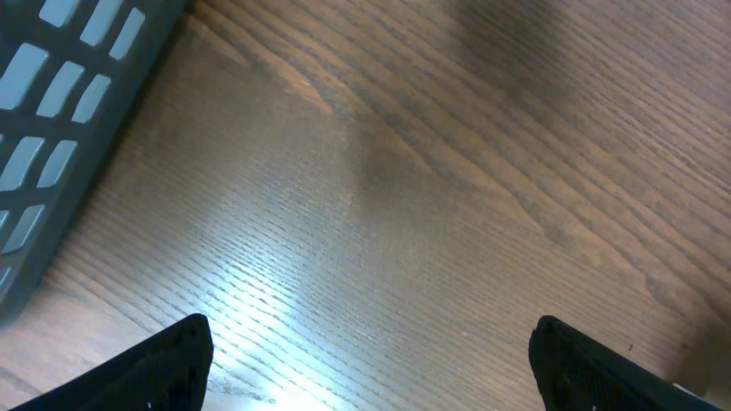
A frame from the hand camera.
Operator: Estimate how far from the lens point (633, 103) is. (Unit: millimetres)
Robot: 246 mm
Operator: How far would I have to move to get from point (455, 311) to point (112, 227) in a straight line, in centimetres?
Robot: 22.9 cm
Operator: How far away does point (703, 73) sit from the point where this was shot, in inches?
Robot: 9.7 in
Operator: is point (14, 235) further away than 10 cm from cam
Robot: Yes
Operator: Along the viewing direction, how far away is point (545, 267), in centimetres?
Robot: 24.9 cm
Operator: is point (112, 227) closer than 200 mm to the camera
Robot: No
